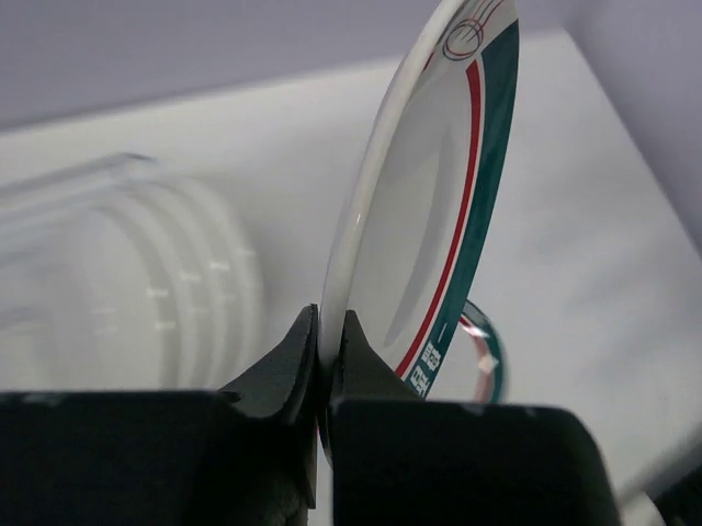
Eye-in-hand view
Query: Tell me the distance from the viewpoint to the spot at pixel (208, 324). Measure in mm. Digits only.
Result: 330
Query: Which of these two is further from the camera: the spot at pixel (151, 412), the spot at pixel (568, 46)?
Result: spot at pixel (568, 46)
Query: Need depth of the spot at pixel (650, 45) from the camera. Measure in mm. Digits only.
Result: 717
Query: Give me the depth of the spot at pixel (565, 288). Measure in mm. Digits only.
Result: 628
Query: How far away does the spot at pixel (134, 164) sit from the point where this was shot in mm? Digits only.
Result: 505
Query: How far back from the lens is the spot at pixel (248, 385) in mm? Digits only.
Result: 81
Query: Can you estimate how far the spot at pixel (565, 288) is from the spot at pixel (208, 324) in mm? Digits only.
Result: 520
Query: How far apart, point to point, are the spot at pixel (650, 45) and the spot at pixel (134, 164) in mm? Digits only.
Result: 833
